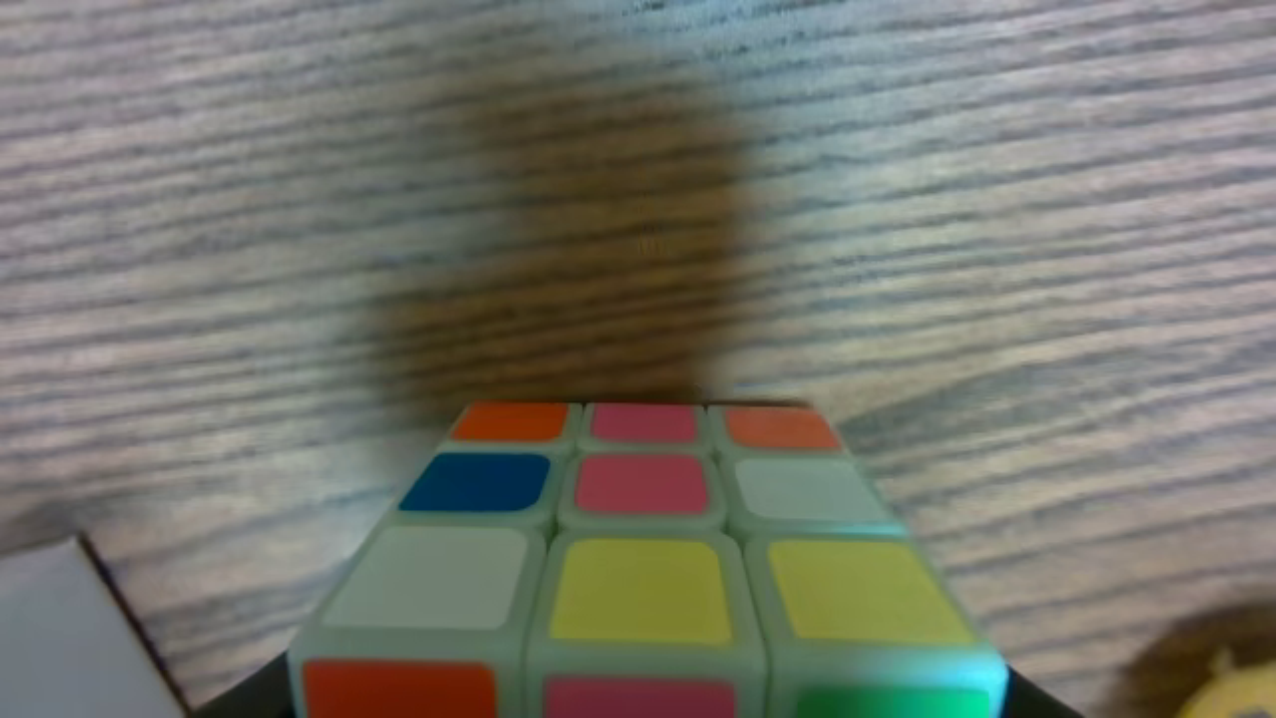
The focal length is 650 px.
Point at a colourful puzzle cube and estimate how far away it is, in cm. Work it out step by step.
Position in the image: (652, 491)
Opposite edges: (563, 491), (720, 491)
Size in the image = 720 - 563 = 157 px
True size: about 1.9 cm
Depth = focal length * true size / size in the image = 650 * 1.9 / 157 = 7.9 cm
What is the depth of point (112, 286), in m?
0.10
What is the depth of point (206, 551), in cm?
11.2
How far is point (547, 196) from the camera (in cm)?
9.5
